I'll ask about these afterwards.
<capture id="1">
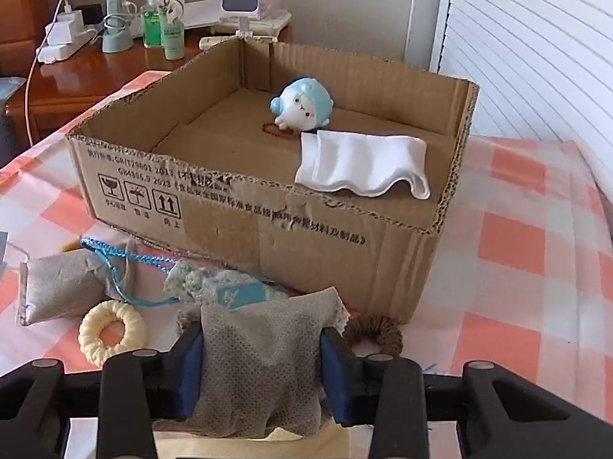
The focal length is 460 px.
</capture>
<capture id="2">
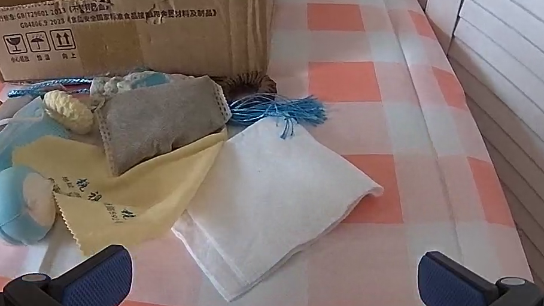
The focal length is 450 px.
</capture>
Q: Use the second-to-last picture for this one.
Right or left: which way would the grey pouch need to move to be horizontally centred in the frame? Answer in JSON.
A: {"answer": "right"}
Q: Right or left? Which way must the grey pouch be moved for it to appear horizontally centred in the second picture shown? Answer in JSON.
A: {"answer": "right"}
